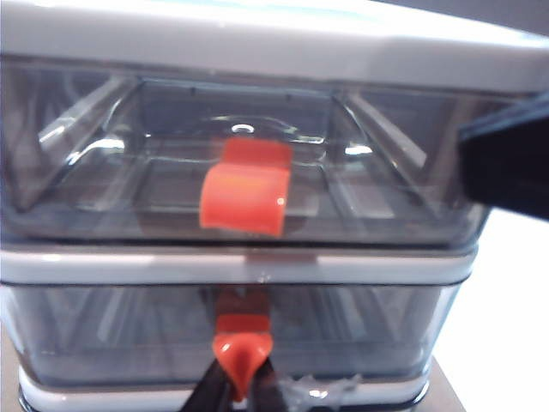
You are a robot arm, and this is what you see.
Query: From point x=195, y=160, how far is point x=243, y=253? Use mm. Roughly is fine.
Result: 26 millimeters
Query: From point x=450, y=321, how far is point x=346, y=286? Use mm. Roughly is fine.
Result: 314 millimeters
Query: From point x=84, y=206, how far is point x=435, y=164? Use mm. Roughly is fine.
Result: 83 millimeters
